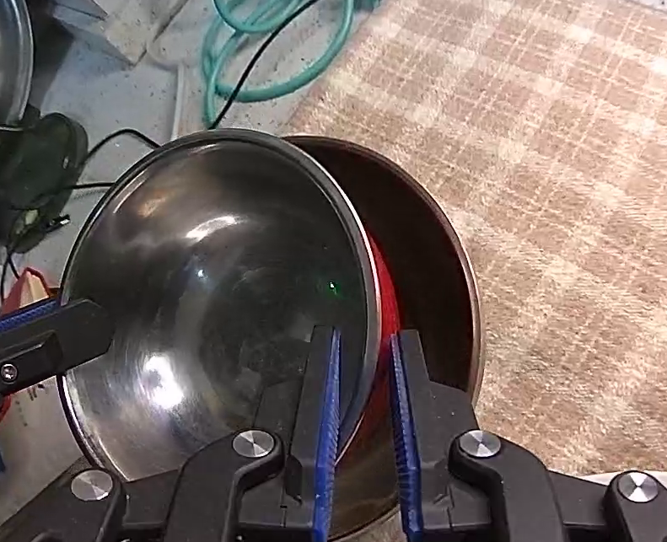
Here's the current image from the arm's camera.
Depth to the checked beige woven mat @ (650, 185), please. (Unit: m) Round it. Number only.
0.19

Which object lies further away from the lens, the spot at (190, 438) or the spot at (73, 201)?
spot at (73, 201)

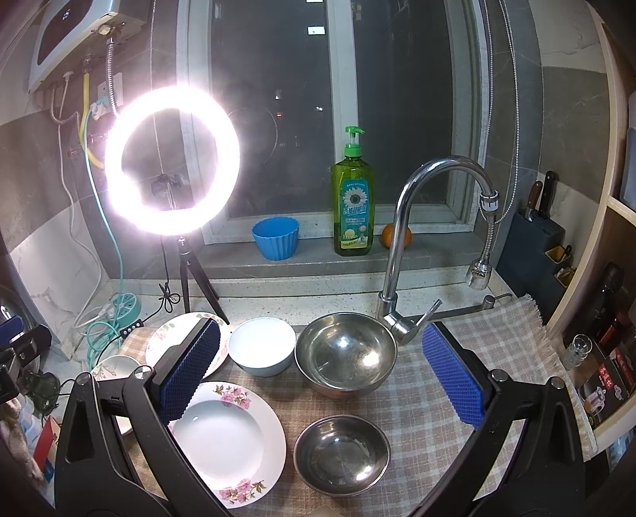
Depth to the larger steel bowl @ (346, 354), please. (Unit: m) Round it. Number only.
0.36

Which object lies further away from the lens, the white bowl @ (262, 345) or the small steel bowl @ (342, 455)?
white bowl

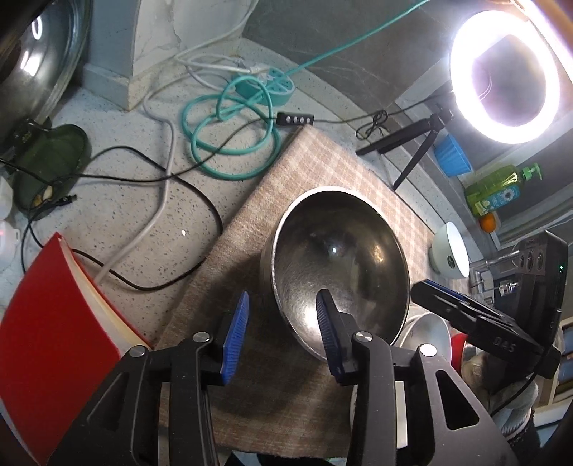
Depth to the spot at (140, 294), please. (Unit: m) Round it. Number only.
0.17

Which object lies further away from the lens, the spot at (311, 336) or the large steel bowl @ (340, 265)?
large steel bowl @ (340, 265)

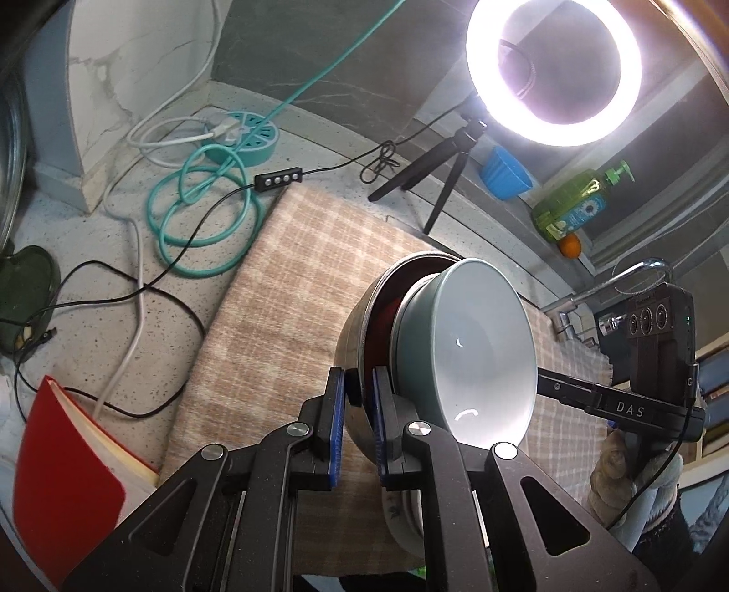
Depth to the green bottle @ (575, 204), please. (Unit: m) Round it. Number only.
0.43

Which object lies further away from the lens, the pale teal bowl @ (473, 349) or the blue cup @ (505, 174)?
blue cup

